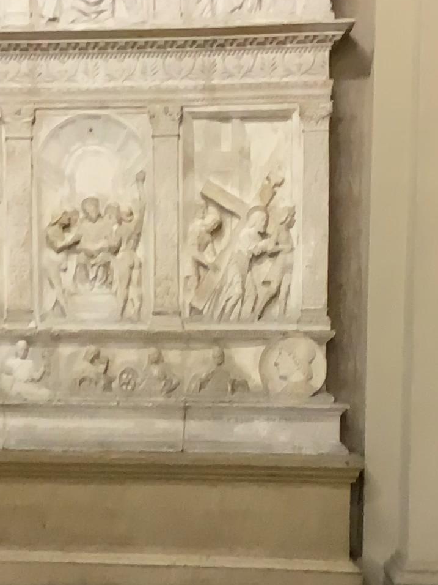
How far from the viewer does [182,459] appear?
4908 millimetres

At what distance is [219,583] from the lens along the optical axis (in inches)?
190

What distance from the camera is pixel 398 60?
5165 millimetres

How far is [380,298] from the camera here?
16.7ft

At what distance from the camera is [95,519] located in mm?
4881
